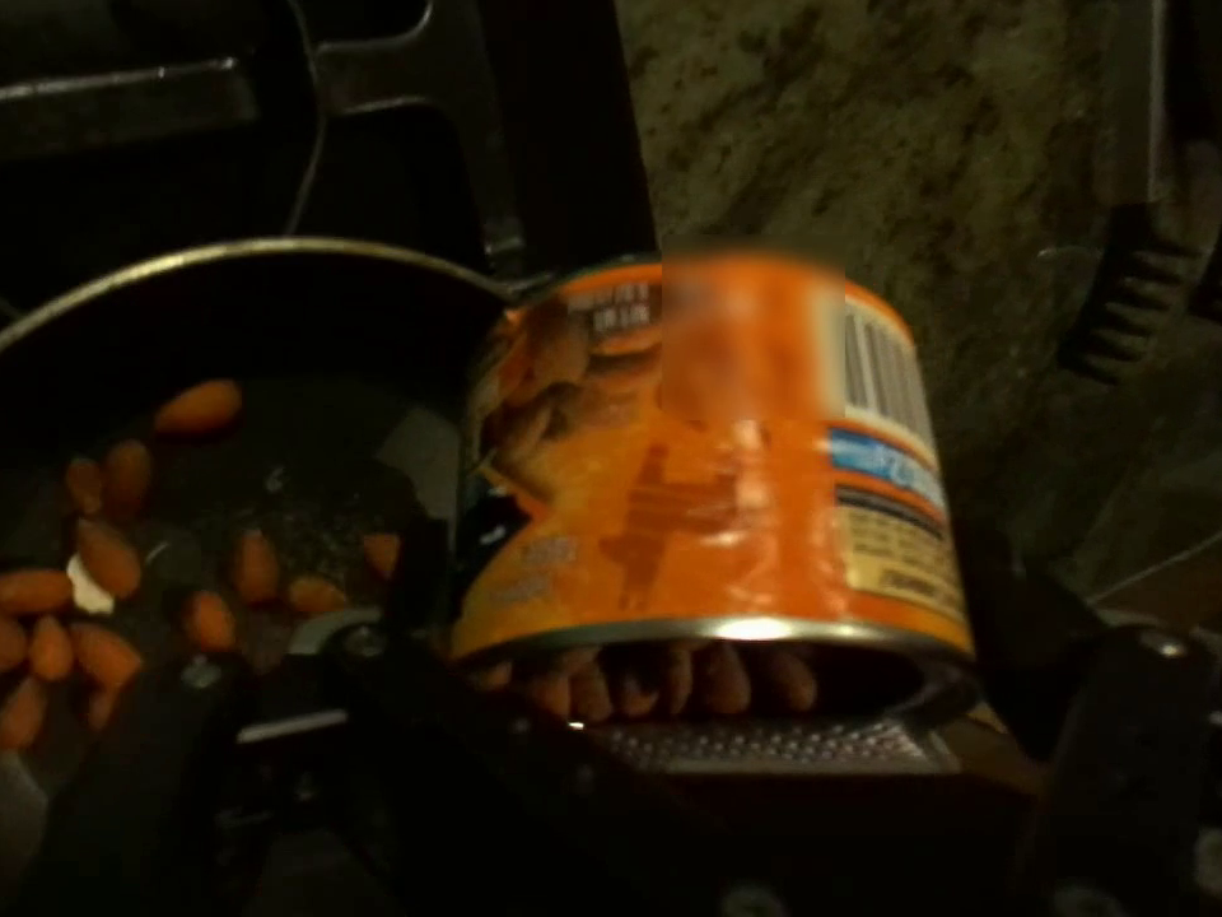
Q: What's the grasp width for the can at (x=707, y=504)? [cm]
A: 7.2 centimeters
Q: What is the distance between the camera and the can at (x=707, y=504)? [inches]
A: 4.9 inches
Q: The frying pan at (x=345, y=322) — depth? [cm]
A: 22.5 centimeters
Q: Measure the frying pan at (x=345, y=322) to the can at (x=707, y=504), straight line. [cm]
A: 12.7 centimeters
